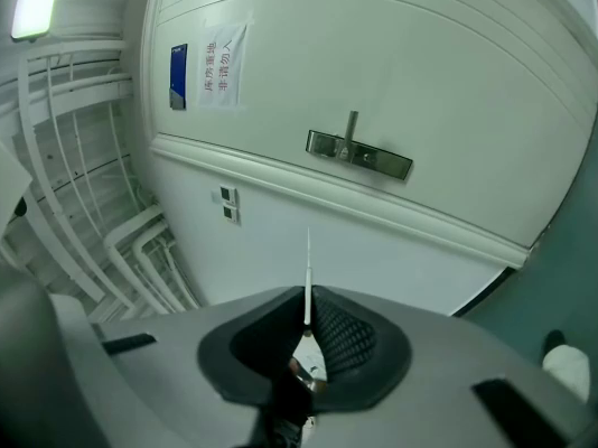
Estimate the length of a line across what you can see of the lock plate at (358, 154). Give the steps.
Real span ≈ 32.1 cm
Opposite edges: (307, 140), (409, 169)
Apparent span = √((409 − 307)² + (169 − 140)²) = 106 px
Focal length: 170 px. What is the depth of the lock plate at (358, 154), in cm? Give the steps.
Distance = focal length × real span / apparent span = 170 × 32.1 / 106 = 51.5 cm
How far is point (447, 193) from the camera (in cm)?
45.7
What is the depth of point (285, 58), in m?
0.40
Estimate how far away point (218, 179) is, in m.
0.71
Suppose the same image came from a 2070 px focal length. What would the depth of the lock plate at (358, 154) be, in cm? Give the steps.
Distance = focal length × real span / apparent span = 2070 × 32.1 / 106 = 626.9 cm
